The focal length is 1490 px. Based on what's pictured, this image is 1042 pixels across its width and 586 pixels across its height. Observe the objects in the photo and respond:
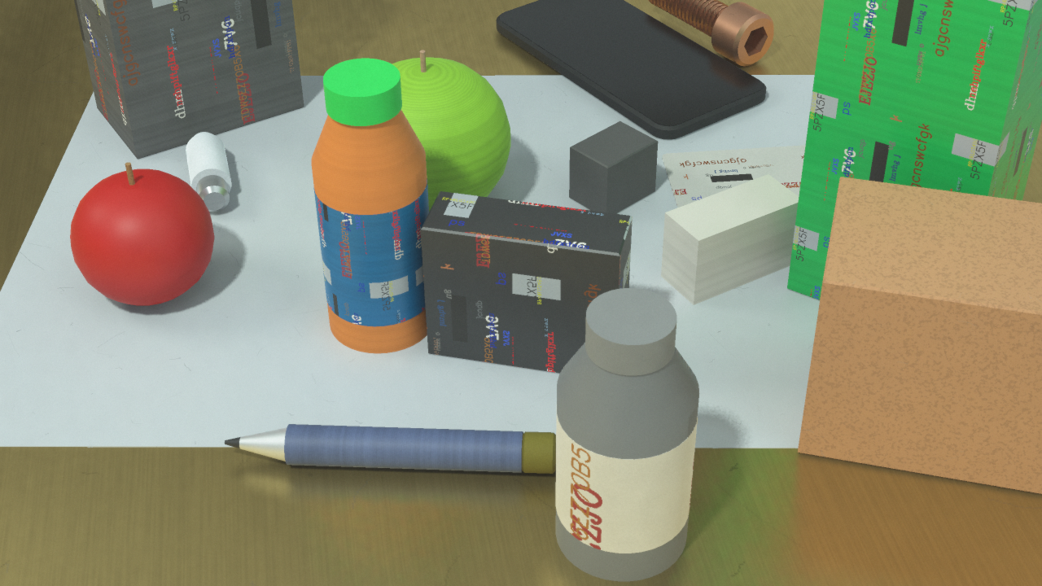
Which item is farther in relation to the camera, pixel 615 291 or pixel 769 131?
pixel 769 131

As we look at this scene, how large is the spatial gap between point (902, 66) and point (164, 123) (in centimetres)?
37.3

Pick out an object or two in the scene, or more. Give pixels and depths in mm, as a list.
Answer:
- box (517, 277): 597 mm
- phone (633, 63): 812 mm

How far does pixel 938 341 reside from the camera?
53.5cm

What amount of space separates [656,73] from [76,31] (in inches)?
13.37

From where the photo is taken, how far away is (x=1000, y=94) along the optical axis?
1.833 ft

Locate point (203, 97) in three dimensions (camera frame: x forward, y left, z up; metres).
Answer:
(0.757, 0.162, 0.100)

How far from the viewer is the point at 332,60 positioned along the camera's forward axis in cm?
83.5

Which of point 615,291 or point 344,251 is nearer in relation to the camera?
point 615,291

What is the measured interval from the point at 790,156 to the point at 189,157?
0.300 m

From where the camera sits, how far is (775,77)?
81.6 cm

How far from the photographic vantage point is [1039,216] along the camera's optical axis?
0.562 meters

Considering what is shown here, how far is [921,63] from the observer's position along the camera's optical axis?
1.871 feet

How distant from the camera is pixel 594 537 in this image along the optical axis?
524 mm

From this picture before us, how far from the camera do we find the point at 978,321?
52.5cm

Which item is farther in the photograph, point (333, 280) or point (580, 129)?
point (580, 129)

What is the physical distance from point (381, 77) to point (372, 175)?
0.125 ft

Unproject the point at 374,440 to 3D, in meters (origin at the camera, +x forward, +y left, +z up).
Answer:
(0.571, 0.056, -0.057)
